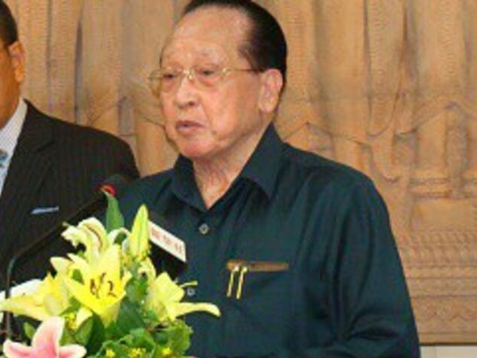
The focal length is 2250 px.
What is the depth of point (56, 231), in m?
4.088
